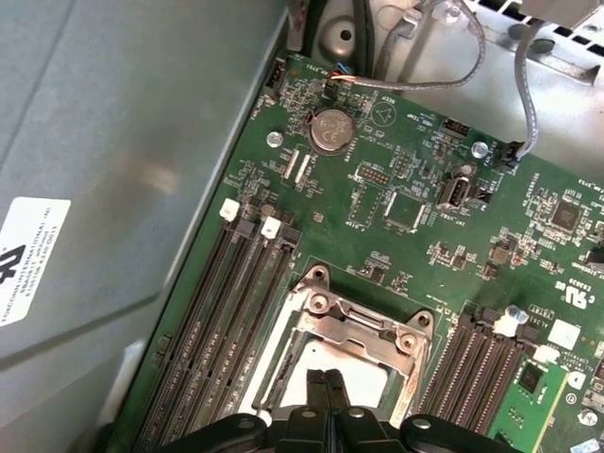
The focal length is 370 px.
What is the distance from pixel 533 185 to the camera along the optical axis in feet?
0.600

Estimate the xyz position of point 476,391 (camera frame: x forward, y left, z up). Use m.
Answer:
(0.178, -0.084, -0.077)

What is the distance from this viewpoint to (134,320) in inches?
6.18

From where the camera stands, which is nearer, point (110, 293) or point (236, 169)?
point (110, 293)

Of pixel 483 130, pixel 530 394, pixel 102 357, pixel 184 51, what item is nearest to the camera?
pixel 184 51

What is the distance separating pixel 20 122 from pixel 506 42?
0.223 metres

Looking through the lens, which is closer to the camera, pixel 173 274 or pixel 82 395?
pixel 82 395

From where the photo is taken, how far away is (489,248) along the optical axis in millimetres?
183

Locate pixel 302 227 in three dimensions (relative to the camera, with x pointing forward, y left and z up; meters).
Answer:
(0.184, 0.000, 0.001)

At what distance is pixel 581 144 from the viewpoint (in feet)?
0.645

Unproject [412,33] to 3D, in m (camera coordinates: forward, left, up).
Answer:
(0.200, -0.060, 0.106)

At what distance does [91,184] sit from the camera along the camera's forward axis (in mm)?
89

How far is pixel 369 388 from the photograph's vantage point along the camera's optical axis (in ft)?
0.573

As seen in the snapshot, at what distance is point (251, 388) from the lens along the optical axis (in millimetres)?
183

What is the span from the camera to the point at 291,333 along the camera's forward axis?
0.595 ft

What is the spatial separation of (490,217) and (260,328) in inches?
4.93

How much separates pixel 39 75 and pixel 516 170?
0.193 m

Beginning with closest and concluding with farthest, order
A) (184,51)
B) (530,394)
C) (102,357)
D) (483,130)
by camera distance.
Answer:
(184,51)
(102,357)
(530,394)
(483,130)

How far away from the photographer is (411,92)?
19.8cm

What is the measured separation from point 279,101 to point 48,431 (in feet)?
0.545

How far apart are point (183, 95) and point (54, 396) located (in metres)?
0.110

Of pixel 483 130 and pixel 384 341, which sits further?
pixel 483 130

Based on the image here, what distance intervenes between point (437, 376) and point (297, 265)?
87 millimetres
